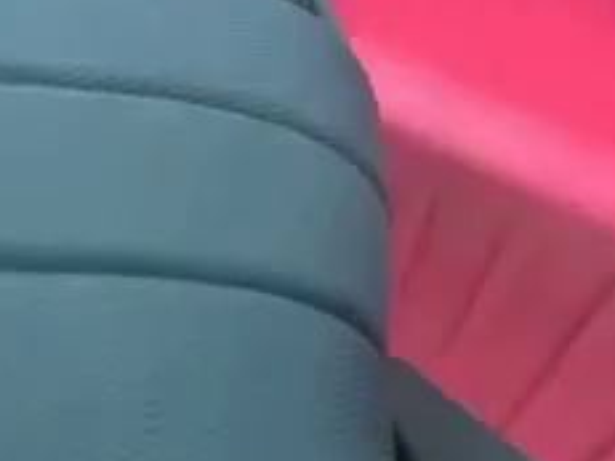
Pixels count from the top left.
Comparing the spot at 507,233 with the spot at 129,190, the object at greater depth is the spot at 507,233.
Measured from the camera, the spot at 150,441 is 0.061 metres away.
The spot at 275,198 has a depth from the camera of 0.076 metres.
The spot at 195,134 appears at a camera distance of 0.076 metres.
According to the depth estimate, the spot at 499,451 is 0.079 metres from the camera.
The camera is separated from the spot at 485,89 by 0.515 metres.
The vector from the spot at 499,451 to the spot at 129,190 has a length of 0.041 metres.
